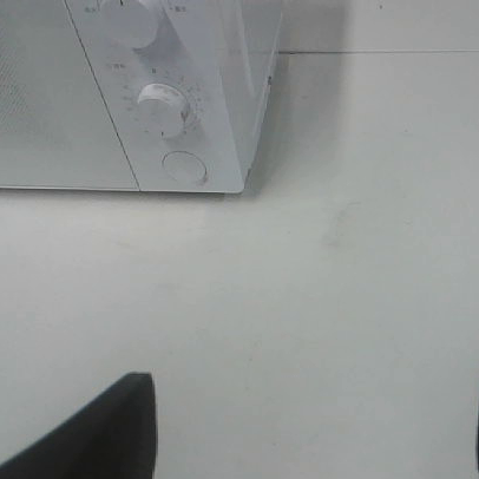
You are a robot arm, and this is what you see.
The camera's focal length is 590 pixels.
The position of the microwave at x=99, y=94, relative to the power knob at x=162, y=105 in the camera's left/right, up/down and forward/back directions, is 51 mm left, 12 mm up and 18 mm forward.
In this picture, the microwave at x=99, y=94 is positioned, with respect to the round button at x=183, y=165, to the left.
